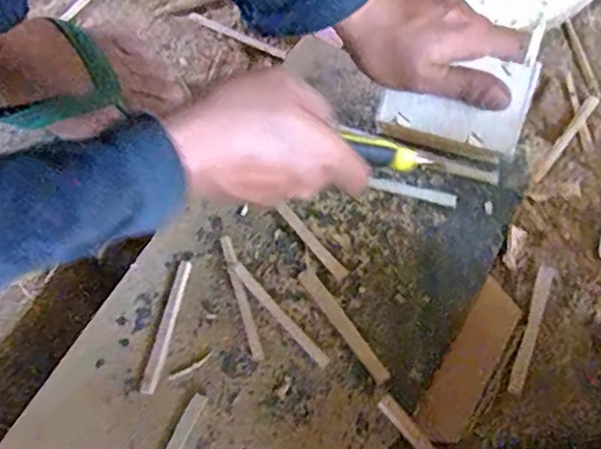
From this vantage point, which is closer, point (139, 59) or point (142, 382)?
point (142, 382)

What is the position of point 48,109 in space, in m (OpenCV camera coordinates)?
(-0.186, -0.085, 0.464)

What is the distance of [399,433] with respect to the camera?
15.00 inches

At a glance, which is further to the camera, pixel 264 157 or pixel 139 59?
pixel 139 59

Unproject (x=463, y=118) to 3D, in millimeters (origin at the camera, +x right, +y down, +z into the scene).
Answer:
(113, -73, 424)

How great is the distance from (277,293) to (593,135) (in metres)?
0.284

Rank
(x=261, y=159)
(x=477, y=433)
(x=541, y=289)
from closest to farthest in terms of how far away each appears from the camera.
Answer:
(x=261, y=159) → (x=477, y=433) → (x=541, y=289)

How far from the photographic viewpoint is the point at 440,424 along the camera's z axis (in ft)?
1.259

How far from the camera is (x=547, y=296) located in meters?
0.421

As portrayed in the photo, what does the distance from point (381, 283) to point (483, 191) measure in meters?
0.105

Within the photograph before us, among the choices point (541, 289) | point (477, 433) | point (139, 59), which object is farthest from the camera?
point (139, 59)

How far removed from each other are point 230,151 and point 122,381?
183mm

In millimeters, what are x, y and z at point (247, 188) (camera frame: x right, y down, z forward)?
(-28, -19, 326)

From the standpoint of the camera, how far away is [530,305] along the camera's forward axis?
1.371 ft

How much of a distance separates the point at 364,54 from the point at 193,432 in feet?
0.873

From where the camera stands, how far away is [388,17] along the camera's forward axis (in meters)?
0.389

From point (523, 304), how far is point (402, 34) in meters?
0.199

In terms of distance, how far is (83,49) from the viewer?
488 millimetres

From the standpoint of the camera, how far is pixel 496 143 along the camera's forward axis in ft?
1.375

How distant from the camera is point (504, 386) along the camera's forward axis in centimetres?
39.7

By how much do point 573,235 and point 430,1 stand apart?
0.653 ft

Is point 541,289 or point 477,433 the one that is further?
point 541,289

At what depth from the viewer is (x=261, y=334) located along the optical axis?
41.1 cm
